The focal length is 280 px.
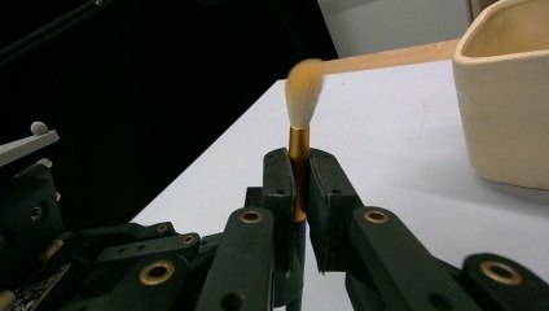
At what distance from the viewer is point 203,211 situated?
0.387 m

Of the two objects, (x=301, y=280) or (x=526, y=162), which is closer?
(x=301, y=280)

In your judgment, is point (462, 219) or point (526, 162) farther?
point (462, 219)

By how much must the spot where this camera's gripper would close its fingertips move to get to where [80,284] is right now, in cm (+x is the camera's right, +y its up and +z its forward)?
(-9.3, -4.8, 0.9)

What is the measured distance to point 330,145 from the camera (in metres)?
0.353

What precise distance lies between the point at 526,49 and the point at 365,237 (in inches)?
9.06

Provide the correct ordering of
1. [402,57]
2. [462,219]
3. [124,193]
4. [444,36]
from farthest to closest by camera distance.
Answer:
[444,36]
[124,193]
[402,57]
[462,219]

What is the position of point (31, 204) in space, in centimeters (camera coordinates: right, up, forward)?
(-10.2, -2.0, 11.8)

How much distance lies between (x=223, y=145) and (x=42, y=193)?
1.304 ft

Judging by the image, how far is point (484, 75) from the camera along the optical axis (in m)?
0.157

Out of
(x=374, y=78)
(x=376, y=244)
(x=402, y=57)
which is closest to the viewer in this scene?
(x=376, y=244)

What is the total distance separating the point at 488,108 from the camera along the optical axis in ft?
0.553

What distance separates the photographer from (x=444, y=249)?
0.648ft

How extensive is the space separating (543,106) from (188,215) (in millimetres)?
380

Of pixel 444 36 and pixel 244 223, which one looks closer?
pixel 244 223

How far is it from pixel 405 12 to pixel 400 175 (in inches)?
54.45

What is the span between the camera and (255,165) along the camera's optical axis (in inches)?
16.22

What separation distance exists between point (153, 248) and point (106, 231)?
0.033 meters

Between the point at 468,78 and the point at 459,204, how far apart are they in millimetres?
102

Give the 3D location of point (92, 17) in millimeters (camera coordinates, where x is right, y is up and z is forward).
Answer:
(-689, 529, 1063)

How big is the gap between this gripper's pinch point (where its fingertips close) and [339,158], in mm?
225

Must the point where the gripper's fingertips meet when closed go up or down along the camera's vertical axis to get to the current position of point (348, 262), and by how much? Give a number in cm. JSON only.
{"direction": "down", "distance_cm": 2.2}

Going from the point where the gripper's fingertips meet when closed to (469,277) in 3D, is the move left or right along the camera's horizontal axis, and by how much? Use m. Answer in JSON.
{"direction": "right", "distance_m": 0.029}

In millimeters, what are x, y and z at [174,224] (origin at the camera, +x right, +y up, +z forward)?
(-142, -98, 401)

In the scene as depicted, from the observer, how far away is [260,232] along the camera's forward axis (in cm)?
6.4

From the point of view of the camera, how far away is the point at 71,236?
0.459 ft

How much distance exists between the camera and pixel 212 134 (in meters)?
1.472
